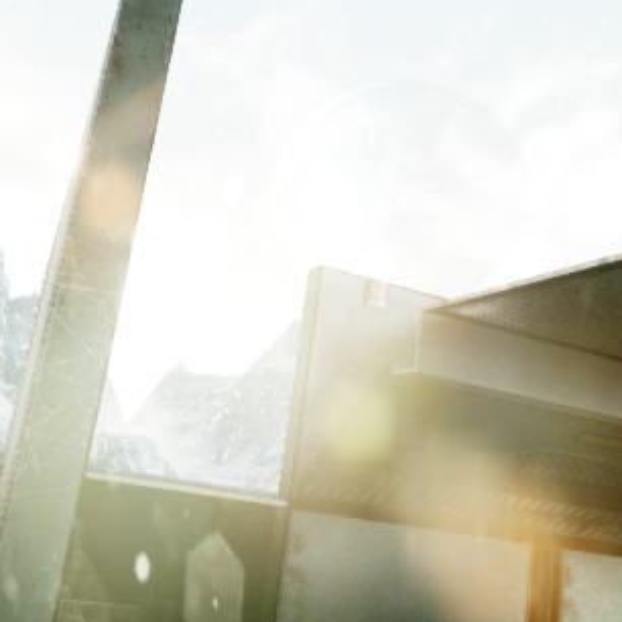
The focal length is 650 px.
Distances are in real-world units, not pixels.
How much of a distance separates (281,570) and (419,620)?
0.88 metres

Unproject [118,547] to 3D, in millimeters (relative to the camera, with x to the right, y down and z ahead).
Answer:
(-1330, 1632, 4354)

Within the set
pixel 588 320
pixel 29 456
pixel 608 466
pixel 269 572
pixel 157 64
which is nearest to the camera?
pixel 29 456

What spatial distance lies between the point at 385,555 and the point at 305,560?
48 centimetres

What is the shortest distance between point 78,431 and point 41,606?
1.18 feet

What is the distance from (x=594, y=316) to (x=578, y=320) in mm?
85

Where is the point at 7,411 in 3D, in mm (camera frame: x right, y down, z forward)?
(-15809, 5243, 32083)

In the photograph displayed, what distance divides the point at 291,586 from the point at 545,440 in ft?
4.81

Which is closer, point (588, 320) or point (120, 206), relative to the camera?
point (120, 206)

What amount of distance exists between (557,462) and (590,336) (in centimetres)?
111

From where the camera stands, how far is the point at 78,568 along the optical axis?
439 centimetres

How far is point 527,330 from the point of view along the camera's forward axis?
9.23 feet

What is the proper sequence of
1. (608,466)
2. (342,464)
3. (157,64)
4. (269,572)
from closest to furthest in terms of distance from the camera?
(157,64) < (342,464) < (269,572) < (608,466)

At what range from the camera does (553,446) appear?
3369mm

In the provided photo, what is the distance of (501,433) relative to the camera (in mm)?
3233

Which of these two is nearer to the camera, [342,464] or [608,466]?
[342,464]

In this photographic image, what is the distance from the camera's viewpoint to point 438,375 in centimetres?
272

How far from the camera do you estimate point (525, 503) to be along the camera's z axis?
12.3ft

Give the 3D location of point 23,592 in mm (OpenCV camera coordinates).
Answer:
(-591, 578, 1272)

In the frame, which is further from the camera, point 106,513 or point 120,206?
point 106,513

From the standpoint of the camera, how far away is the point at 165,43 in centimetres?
160

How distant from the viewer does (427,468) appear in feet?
10.9

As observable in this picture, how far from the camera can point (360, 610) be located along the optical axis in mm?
3542
